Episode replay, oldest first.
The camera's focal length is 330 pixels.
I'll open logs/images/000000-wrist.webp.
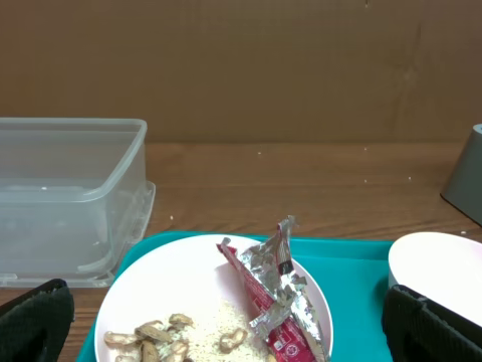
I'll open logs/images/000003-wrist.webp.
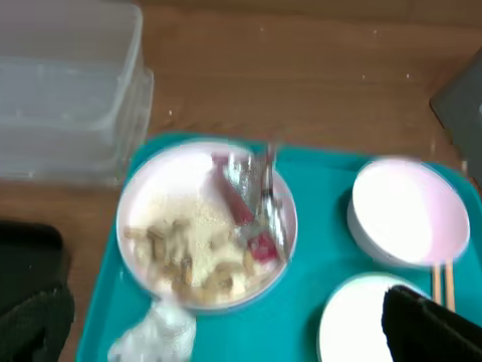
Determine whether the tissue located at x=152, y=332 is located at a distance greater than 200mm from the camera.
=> yep
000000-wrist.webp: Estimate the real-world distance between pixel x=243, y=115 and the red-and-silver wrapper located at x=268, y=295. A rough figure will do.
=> 407mm
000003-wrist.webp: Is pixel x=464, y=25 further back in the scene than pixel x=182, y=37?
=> yep
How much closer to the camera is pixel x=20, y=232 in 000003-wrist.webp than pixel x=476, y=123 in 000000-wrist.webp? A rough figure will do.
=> 332mm
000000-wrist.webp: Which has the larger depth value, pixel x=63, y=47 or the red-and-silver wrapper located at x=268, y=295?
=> pixel x=63, y=47
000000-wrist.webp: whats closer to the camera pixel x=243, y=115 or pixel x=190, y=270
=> pixel x=190, y=270
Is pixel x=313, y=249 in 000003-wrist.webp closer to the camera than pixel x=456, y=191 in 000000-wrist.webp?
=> yep
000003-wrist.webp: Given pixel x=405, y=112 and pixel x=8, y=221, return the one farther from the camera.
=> pixel x=405, y=112
